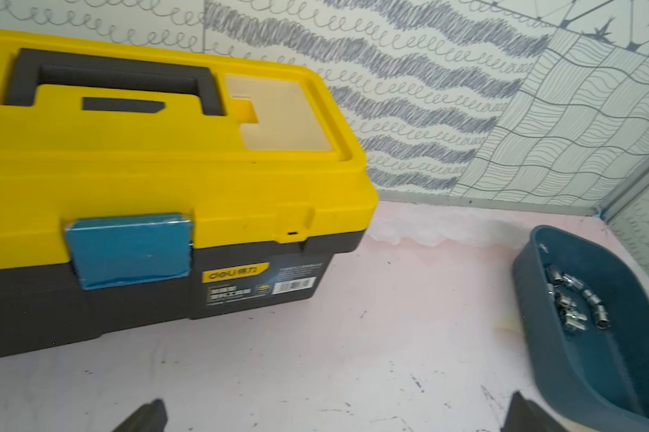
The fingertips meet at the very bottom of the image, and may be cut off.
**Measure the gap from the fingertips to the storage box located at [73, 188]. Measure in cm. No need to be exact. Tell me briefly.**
The gap is 19 centimetres.

